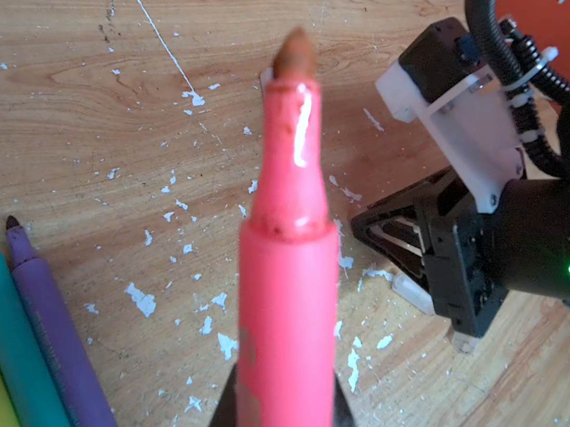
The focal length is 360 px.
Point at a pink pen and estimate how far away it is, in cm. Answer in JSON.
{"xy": [288, 287], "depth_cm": 4.7}
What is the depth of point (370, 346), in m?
0.24
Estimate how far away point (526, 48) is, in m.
0.13
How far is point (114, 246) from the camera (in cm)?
20.3
